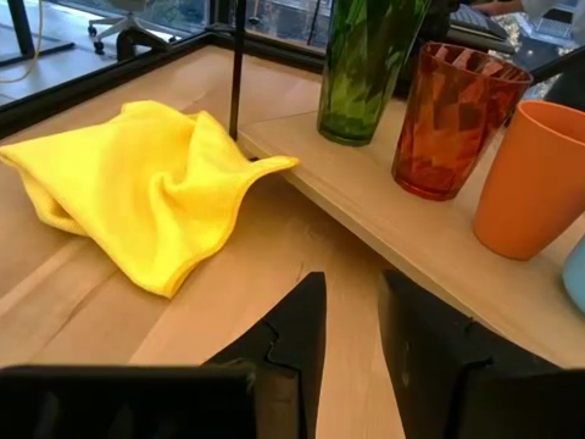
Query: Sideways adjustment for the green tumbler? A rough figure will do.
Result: Right: 43 mm
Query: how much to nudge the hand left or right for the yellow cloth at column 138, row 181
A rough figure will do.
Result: Left: 142 mm
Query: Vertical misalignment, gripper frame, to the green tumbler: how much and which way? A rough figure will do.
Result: Up: 96 mm
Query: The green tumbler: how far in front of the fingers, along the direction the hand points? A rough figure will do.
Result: 267 mm
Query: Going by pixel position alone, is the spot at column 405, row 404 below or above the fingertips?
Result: Below
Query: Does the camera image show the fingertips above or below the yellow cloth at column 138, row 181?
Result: Below
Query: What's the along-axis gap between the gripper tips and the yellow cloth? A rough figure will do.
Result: 199 mm
